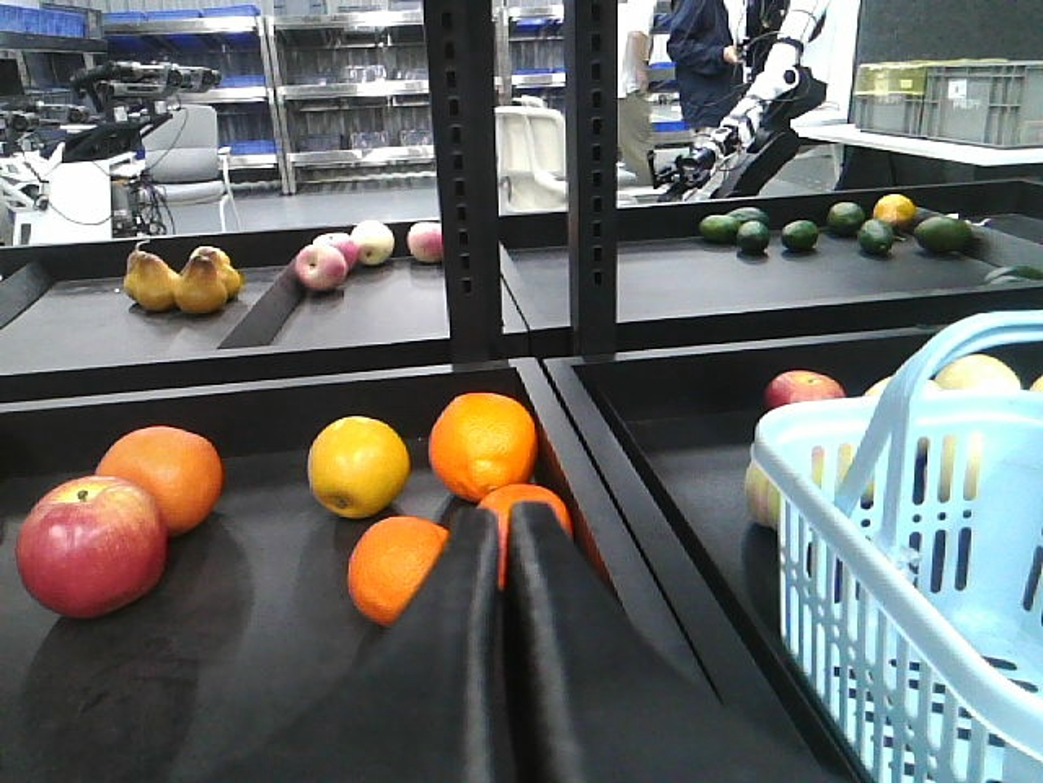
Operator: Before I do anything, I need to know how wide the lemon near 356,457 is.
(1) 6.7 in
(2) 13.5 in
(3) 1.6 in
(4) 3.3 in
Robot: (4) 3.3 in
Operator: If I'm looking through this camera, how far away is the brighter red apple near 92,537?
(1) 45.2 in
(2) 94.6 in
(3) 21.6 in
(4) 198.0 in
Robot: (3) 21.6 in
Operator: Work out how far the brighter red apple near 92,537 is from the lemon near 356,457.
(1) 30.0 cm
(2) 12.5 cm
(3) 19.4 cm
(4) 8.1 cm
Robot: (3) 19.4 cm
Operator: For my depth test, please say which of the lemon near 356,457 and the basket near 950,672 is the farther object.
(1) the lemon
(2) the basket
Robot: (1) the lemon
